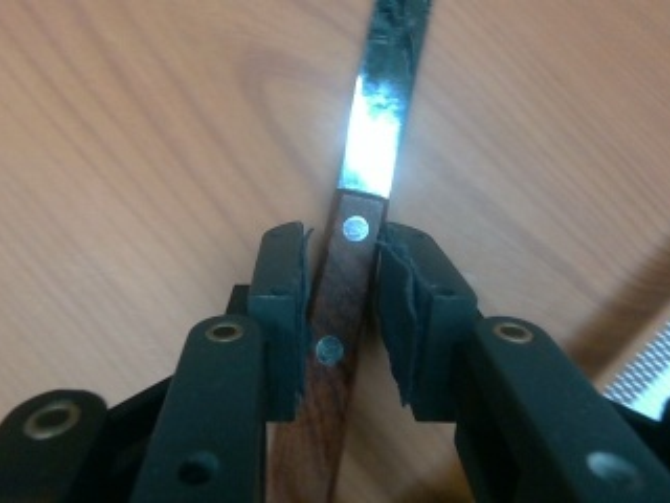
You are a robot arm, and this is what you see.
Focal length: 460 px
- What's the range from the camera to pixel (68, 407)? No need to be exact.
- 2 in
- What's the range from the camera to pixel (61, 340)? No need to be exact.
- 4 in
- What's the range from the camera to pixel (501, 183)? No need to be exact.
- 5 in
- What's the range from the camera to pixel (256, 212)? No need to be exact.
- 4 in
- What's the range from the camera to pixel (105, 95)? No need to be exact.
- 5 in
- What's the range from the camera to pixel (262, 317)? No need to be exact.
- 3 in
